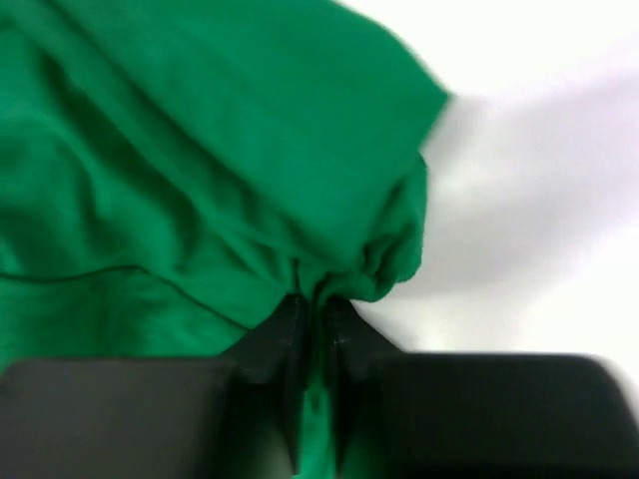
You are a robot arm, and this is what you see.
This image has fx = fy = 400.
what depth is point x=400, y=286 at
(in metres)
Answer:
0.152
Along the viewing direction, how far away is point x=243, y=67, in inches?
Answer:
5.0
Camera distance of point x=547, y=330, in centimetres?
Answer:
15.9
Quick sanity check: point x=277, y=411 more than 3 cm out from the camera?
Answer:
Yes
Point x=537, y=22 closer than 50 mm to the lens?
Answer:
No
